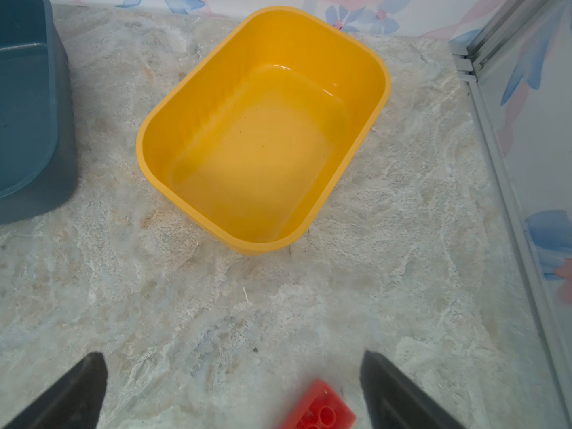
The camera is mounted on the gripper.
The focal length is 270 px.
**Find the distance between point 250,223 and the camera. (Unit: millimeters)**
271 millimeters

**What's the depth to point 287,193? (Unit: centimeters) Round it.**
29 centimeters

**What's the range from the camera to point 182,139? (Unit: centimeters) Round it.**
27 centimeters

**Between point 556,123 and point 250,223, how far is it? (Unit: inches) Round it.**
15 inches

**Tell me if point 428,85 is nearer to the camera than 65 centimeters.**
yes

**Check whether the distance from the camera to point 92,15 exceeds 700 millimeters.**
no

